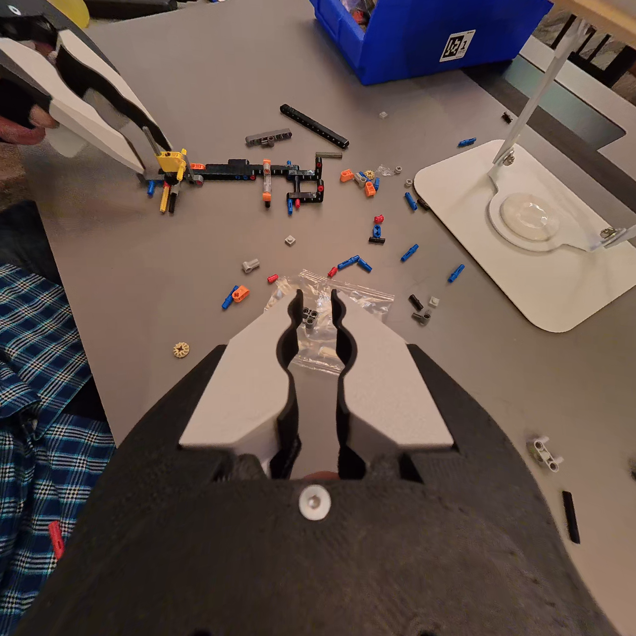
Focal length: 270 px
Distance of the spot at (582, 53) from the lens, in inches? Depth: 65.4 in.
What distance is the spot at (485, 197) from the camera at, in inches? Maybe 12.0 in.
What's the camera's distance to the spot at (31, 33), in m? I'd estimate 0.209 m.
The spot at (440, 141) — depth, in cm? Its depth is about 34.0 cm.
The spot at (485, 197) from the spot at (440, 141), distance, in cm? It comes to 10.0 cm.
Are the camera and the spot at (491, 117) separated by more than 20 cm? Yes.
